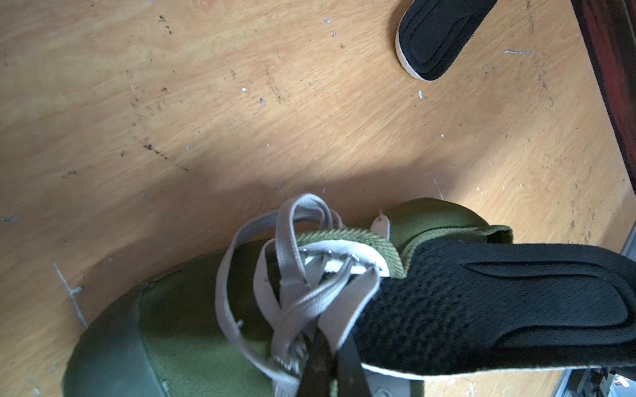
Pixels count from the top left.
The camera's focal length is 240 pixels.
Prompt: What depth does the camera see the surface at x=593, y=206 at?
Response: 36.3 cm.

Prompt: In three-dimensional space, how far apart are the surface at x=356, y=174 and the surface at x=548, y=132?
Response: 31.6 cm.

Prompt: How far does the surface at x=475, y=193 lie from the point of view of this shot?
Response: 26.0 cm.

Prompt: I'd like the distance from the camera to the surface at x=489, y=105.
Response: 27.5 cm.

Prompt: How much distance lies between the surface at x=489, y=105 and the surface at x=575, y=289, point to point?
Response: 23.8 cm.

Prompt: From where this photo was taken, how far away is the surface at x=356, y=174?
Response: 20.4 cm.

